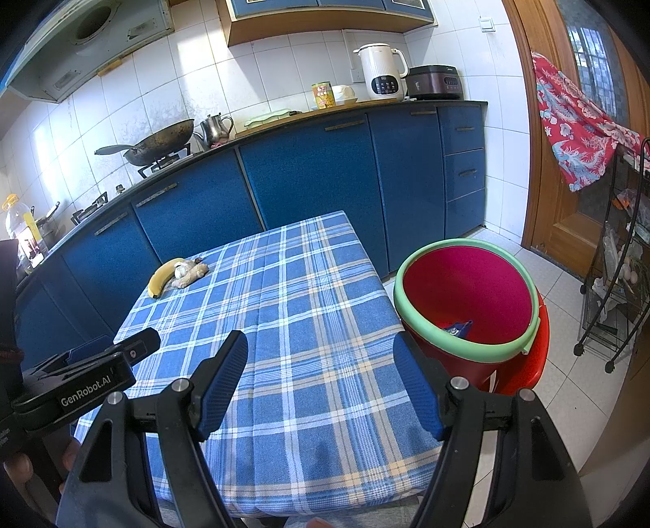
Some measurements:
The z-distance from the camera to point 210,174 is 66.6 cm.
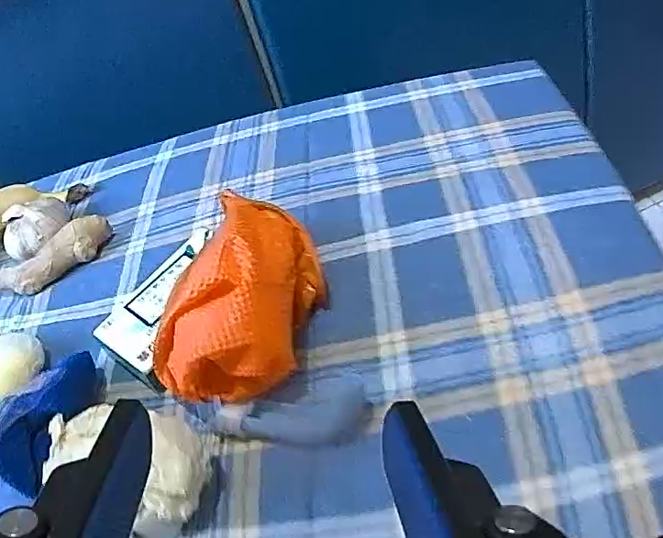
The z-distance from the camera to point 551,302 is 24.9 cm.
